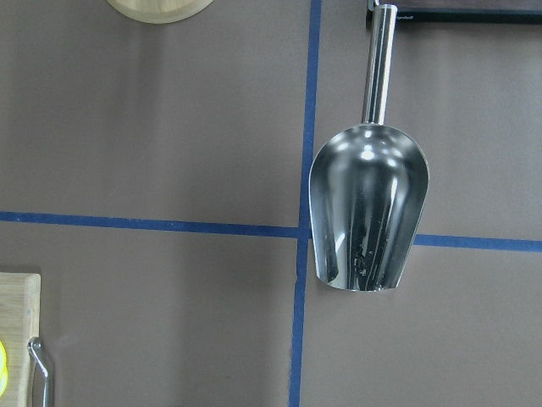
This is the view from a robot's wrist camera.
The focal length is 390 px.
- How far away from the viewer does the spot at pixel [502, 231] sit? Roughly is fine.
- 351 mm
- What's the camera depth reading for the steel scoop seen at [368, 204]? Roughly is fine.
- 328 mm
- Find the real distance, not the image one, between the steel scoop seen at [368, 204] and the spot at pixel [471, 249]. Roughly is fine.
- 110 mm
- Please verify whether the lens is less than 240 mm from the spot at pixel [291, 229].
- no
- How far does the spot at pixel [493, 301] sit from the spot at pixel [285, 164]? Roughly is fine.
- 224 mm
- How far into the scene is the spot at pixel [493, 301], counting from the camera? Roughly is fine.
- 350 mm
